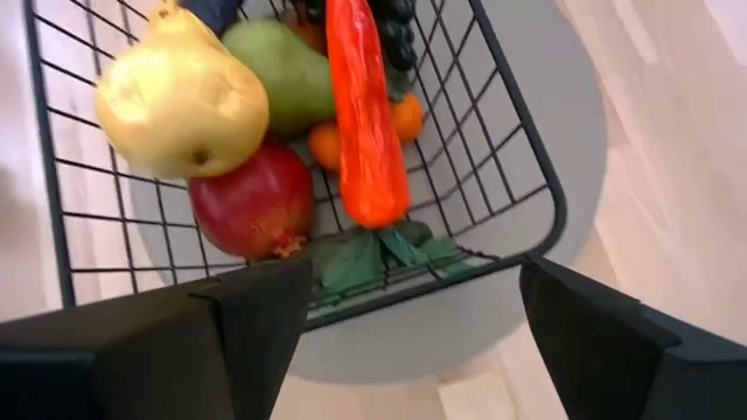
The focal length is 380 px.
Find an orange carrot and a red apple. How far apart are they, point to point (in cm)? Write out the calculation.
Orange carrot: pixel (363, 117), depth ≈ 21.8 cm
Red apple: pixel (252, 200), depth ≈ 23.0 cm
Gap across the image ≈ 8.3 cm
Depth gap = 23.0 - 21.8 = 1.2 cm
Total distance = √(gap across the image² + depth gap²) = √(8.3² + 1.2²) = 8.4 cm
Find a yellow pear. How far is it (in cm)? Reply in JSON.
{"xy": [175, 99], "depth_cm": 16.9}
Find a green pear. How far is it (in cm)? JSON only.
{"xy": [280, 70], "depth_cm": 23.1}
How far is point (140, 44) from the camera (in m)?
0.173
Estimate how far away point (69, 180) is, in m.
0.332
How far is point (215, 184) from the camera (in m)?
0.228
